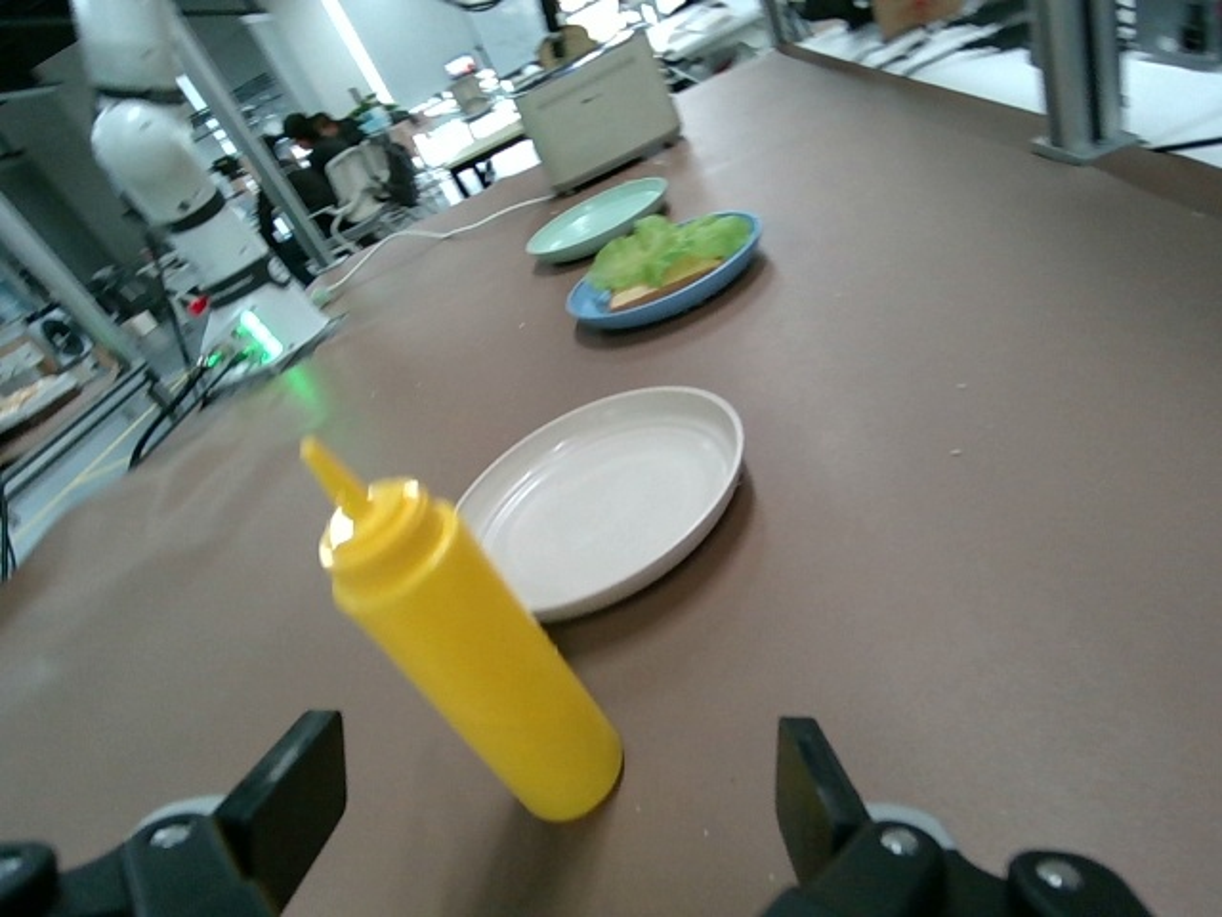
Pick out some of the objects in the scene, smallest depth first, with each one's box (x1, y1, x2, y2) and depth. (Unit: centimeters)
- yellow squeeze bottle: [302, 437, 622, 821]; 22.2 cm
- white plate: [458, 388, 743, 623]; 45.6 cm
- bread slice: [607, 258, 724, 311]; 68.3 cm
- green lettuce: [588, 216, 750, 292]; 69.8 cm
- blue plate: [567, 212, 762, 329]; 71.5 cm
- green plate: [527, 178, 666, 264]; 99.9 cm

